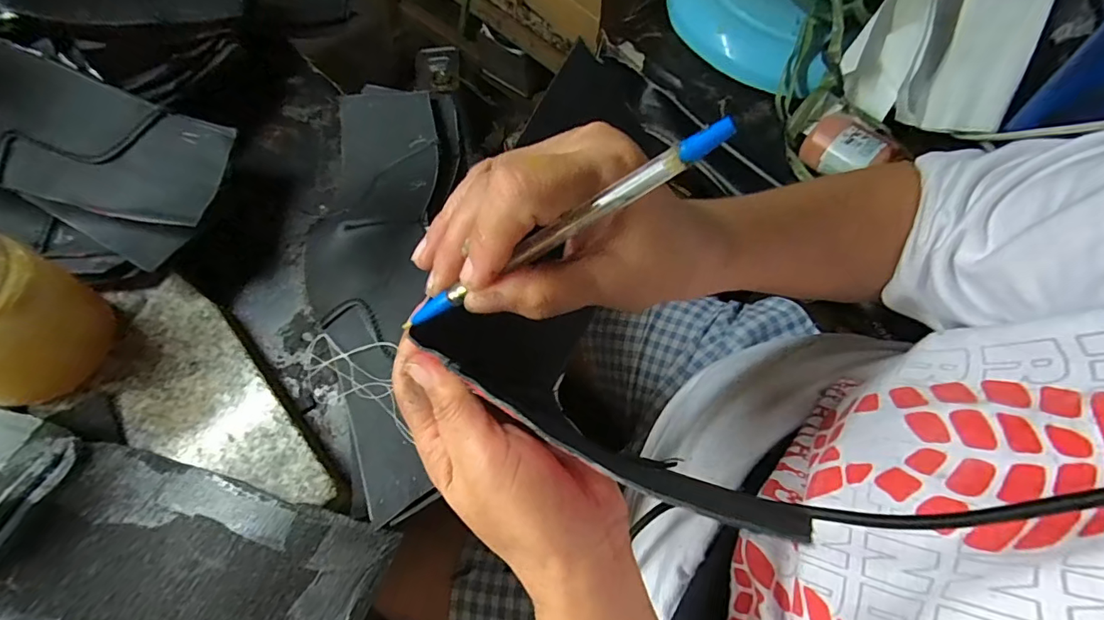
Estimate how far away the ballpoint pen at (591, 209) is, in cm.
17.2
